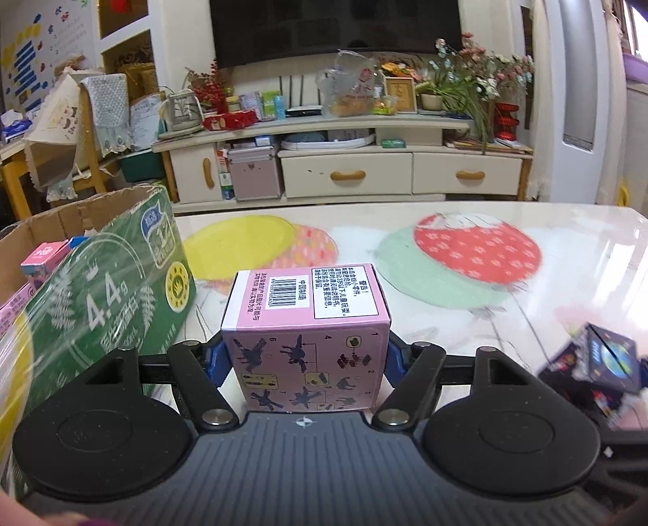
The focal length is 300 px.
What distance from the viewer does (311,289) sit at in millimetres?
131

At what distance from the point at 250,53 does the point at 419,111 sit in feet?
2.713

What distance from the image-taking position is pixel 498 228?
1.029 feet

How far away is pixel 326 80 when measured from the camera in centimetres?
124.3

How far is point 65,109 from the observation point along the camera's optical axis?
2.935 ft

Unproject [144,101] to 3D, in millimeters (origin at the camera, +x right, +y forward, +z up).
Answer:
(-864, 1284, 843)

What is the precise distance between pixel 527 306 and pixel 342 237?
188 mm

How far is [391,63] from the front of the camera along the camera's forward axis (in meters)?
1.250

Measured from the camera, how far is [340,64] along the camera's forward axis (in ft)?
4.095

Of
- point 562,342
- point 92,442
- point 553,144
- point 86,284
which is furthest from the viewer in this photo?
point 553,144

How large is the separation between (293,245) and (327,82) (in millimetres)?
1198

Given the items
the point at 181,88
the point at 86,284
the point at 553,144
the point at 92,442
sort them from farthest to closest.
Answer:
the point at 181,88 → the point at 553,144 → the point at 86,284 → the point at 92,442

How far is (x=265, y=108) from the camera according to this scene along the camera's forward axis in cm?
128.0

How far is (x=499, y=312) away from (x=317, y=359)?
0.529ft

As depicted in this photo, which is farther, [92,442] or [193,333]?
[193,333]

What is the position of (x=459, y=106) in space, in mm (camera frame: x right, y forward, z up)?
(668, 1193, 729)

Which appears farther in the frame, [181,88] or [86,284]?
[181,88]

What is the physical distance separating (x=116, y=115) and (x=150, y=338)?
1.476m

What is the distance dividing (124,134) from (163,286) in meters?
1.469

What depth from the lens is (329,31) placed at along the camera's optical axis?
1.151 meters

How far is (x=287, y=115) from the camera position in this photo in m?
1.351

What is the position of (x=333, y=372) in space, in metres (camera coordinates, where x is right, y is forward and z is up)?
(0.009, 0.128, -0.045)
